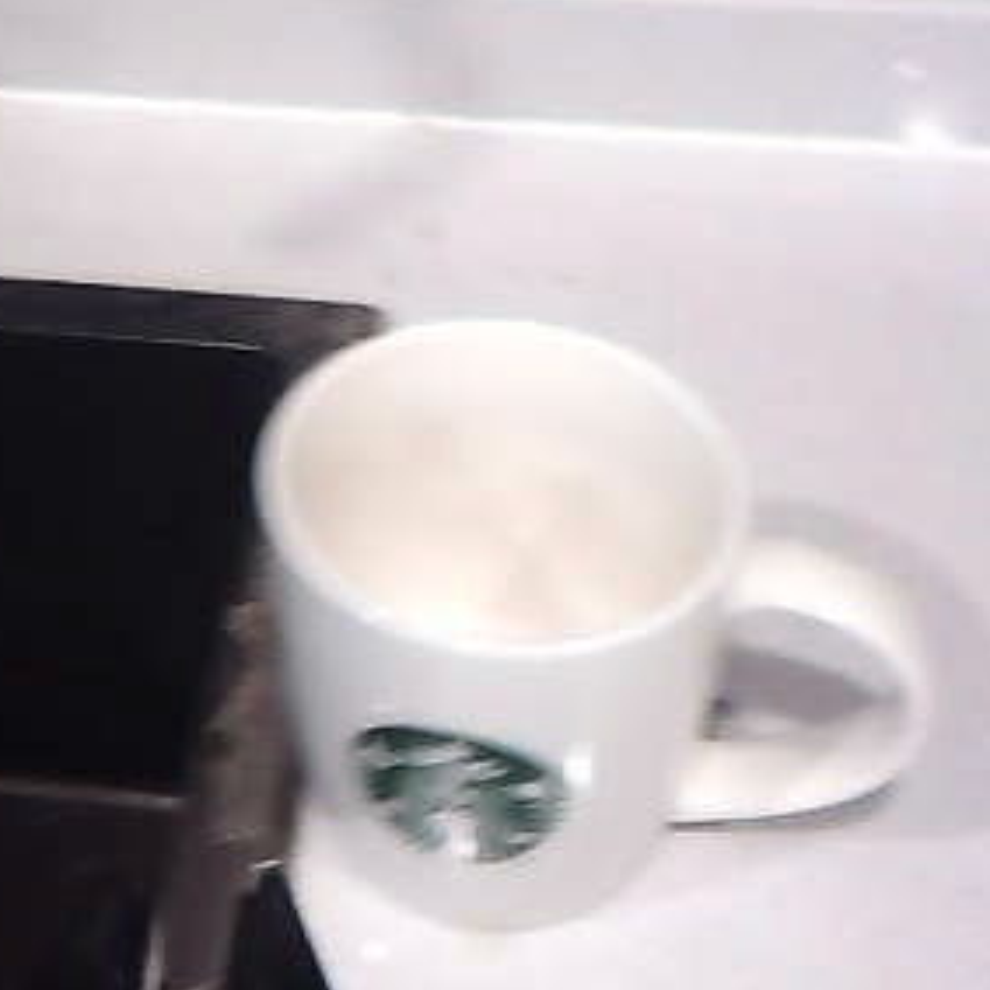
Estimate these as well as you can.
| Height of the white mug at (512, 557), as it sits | 90mm. |
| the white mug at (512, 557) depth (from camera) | 323mm. |
